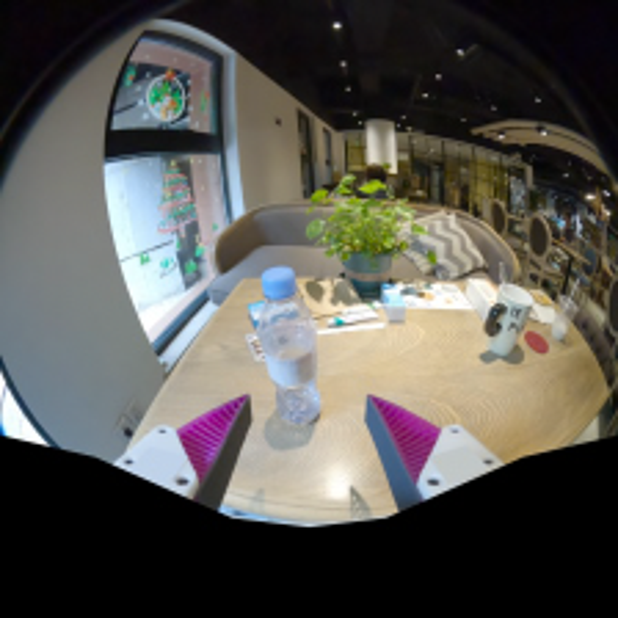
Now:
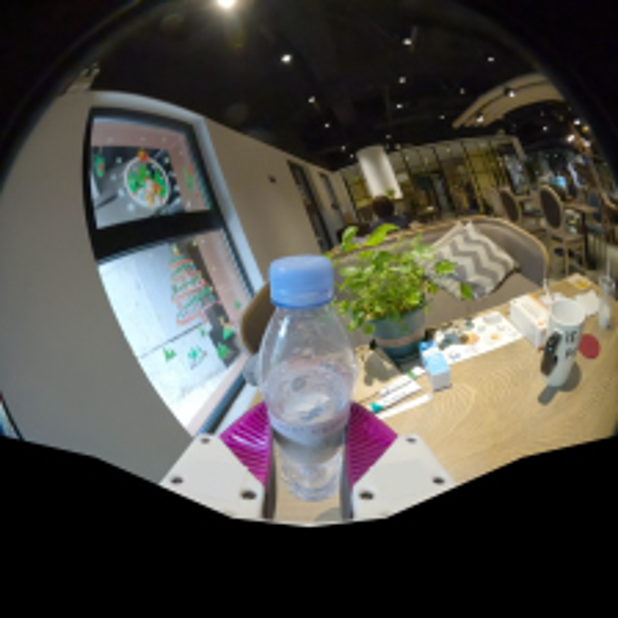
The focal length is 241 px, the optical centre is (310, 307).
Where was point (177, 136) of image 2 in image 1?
[205, 64]
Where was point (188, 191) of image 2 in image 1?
[199, 113]
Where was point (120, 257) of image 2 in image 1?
[124, 160]
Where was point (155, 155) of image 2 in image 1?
[179, 76]
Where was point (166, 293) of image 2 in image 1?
[155, 201]
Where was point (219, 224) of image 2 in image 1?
[217, 149]
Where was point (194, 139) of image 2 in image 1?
[220, 69]
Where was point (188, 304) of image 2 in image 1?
[171, 216]
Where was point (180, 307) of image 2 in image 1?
[164, 217]
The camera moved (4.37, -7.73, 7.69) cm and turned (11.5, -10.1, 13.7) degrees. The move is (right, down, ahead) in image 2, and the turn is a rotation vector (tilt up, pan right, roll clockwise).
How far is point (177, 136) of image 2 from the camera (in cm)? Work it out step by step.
Same point in image 1: (205, 64)
Lens distortion: too large to triangulate
Depth by eye ≈ 125.5 cm
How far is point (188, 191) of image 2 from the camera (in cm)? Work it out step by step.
Same point in image 1: (199, 113)
Lens distortion: too large to triangulate
Depth by eye ≈ 136.0 cm
